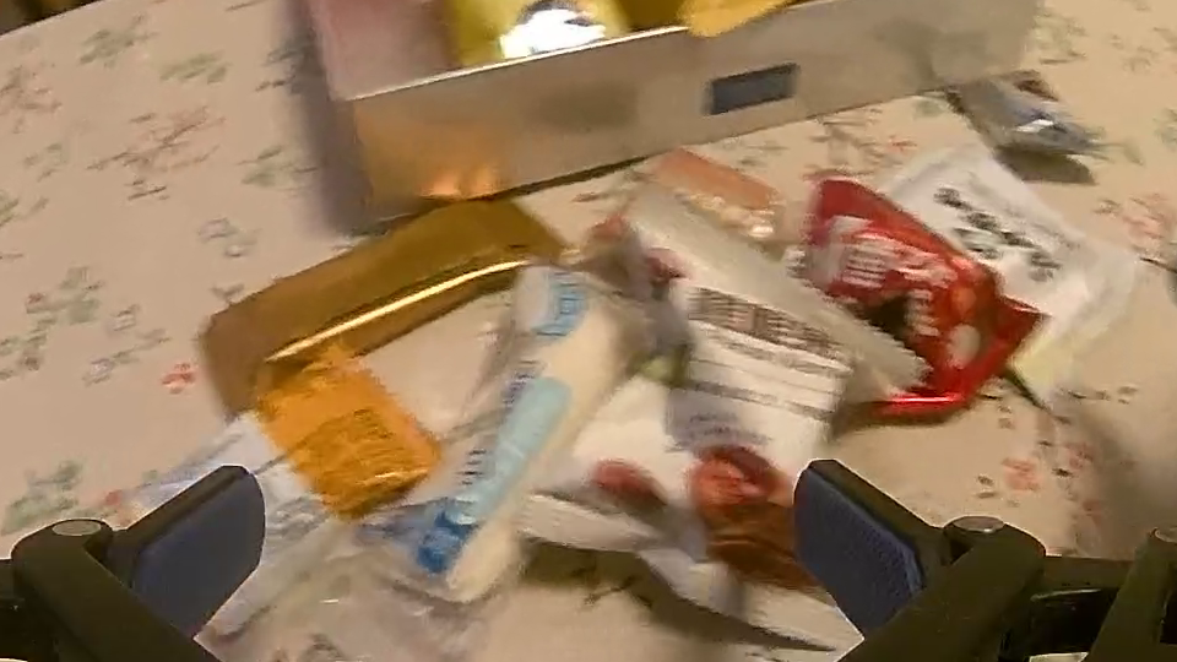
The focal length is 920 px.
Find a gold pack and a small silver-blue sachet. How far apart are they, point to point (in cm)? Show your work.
Gold pack: pixel (348, 310), depth ≈ 24.6 cm
Small silver-blue sachet: pixel (1029, 114), depth ≈ 27.2 cm
Difference in the image plane ≈ 22.5 cm
Depth difference = 27.2 − 24.6 = 2.6 cm
Total distance = √(difference in the image plane² + depth difference²) = √(22.5² + 2.6²) = 22.6 cm
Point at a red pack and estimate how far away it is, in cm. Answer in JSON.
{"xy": [912, 304], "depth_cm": 20.2}
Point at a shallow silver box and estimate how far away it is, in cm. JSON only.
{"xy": [655, 108], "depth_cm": 27.8}
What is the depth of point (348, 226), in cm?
28.6
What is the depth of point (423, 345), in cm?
24.7
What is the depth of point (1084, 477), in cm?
19.1
